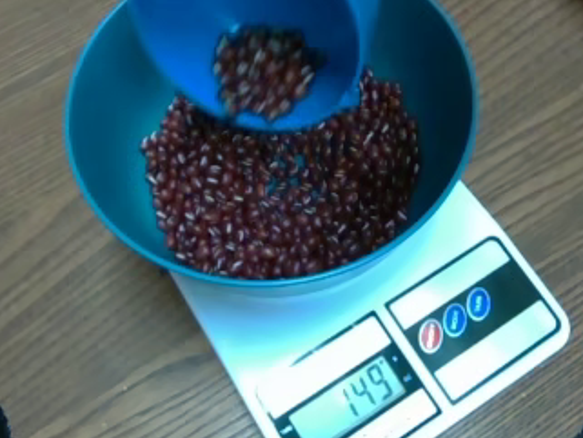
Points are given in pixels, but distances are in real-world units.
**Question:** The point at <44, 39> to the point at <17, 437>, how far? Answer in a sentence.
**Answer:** The Euclidean distance from the point at <44, 39> to the point at <17, 437> measures 25.2 cm.

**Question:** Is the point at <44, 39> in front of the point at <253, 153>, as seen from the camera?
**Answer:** no

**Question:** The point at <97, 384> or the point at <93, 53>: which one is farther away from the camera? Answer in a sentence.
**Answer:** Of the point at <97, 384> and the point at <93, 53>, the more remote from the camera is the point at <97, 384>.

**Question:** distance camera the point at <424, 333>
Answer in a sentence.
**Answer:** The range from the camera to the point at <424, 333> is 27.9 cm.

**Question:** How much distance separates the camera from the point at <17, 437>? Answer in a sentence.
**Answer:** The point at <17, 437> has a depth from the camera of 28.6 cm.

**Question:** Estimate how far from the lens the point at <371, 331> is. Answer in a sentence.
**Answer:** The range from the camera to the point at <371, 331> is 27.9 cm.

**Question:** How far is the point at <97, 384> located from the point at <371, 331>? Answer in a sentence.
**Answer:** Between the point at <97, 384> and the point at <371, 331>, the distance is 13.9 cm.

